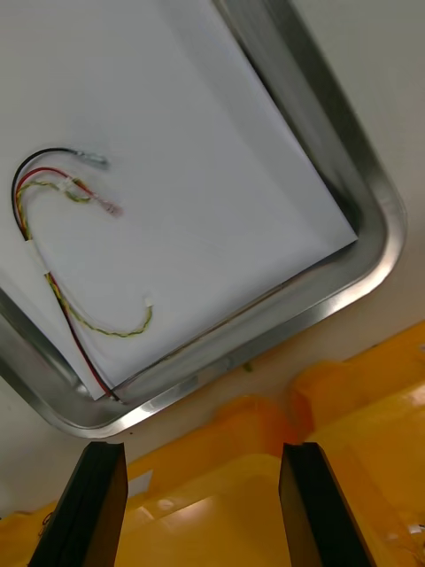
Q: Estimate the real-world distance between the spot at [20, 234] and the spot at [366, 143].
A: 0.209m
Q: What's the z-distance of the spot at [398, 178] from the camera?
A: 0.202m
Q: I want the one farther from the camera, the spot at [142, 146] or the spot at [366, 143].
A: the spot at [142, 146]
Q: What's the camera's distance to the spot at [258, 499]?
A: 0.288m
